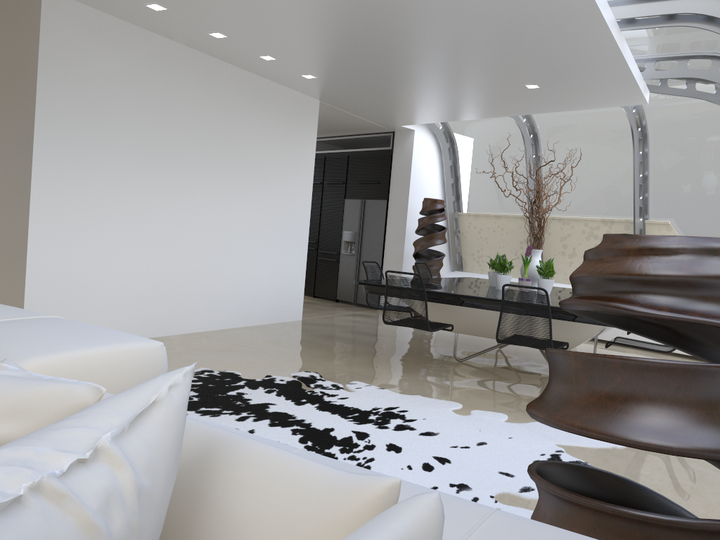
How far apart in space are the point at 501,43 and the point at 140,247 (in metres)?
3.77

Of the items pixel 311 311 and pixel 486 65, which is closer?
pixel 486 65

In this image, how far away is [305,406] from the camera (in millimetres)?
4160

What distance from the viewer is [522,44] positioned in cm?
527

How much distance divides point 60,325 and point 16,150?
407 cm

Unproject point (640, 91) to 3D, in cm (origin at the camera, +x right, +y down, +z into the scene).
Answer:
(288, -184, 642)

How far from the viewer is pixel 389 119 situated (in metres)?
9.02

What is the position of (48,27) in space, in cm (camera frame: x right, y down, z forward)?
(-248, -193, 496)

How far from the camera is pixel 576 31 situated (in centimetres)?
485

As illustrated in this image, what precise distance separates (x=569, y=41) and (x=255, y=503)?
16.9 feet

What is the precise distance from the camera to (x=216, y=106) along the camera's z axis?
6606mm

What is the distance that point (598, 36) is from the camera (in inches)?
193

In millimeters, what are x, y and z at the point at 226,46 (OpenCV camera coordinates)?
(-1306, -2176, 6078)

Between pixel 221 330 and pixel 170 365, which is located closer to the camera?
pixel 170 365

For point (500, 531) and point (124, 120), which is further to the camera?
point (124, 120)

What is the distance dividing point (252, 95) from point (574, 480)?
6.08 metres

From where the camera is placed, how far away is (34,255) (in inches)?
199

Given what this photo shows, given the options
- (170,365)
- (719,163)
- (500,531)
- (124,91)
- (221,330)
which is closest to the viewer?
(500,531)

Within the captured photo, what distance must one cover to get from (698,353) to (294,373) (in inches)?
145

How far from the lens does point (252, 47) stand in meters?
6.03

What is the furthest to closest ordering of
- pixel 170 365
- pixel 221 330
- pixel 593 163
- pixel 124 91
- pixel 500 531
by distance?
pixel 593 163 → pixel 221 330 → pixel 124 91 → pixel 170 365 → pixel 500 531

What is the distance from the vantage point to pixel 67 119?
5.17m

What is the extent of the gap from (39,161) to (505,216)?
6.89 metres
